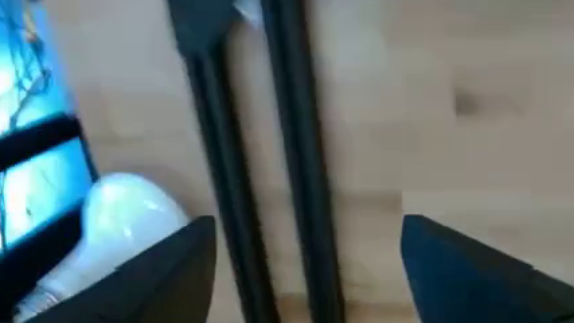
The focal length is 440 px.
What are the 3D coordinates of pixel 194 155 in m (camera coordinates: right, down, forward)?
(-0.066, -0.004, 0.307)

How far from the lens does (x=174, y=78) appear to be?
0.29 meters

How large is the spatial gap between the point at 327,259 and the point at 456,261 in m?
0.22

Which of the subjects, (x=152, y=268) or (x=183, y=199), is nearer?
(x=152, y=268)

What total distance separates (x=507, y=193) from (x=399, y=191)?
5.9cm

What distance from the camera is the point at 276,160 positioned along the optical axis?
11.18 inches

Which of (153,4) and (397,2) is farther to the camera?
(153,4)

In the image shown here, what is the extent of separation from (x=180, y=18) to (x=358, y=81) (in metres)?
0.11

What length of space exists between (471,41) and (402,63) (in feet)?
0.12

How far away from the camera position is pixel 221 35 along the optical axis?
0.24m

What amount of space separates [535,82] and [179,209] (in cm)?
23.7

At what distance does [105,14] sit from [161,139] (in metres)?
0.09

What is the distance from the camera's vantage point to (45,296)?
0.850ft

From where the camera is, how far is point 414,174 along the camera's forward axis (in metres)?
0.26

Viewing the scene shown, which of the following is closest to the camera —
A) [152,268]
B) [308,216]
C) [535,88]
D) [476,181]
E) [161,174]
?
[152,268]

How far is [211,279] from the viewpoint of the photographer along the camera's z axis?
9.9 cm

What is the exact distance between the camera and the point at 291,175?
0.27m

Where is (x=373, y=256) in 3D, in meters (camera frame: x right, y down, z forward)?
(0.058, 0.064, 0.294)

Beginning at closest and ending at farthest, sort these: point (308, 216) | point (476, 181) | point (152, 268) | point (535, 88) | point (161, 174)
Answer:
point (152, 268), point (535, 88), point (476, 181), point (308, 216), point (161, 174)

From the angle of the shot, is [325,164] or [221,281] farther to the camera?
[221,281]

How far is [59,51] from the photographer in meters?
0.31

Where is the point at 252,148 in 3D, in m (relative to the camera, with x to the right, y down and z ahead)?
(-0.023, -0.008, 0.286)

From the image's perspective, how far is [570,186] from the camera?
0.23m
